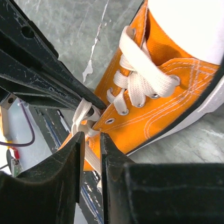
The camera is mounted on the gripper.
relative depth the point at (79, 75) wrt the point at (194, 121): 143 millimetres
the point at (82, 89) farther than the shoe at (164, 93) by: 31 millimetres
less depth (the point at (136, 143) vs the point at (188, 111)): The point at (188, 111)
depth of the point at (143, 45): 135 millimetres
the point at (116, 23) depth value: 217 millimetres
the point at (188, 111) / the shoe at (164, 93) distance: 29 millimetres
